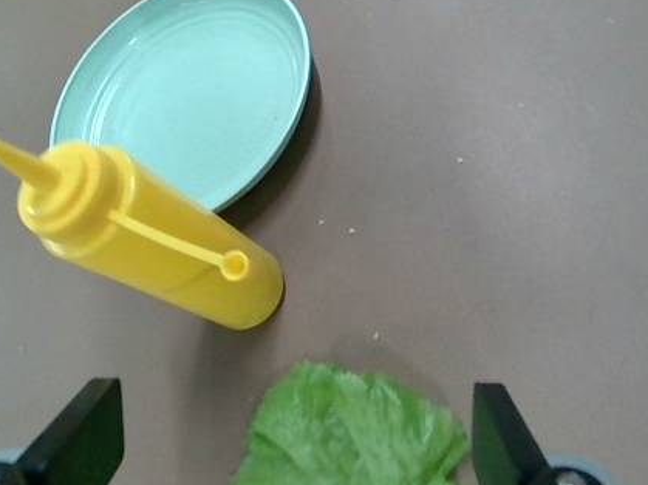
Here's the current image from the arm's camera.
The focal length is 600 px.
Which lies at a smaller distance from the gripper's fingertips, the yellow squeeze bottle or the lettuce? The yellow squeeze bottle
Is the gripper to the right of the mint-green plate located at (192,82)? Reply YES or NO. YES
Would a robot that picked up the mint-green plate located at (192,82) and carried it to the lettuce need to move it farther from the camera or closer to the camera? Closer
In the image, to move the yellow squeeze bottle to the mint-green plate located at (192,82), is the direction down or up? Up
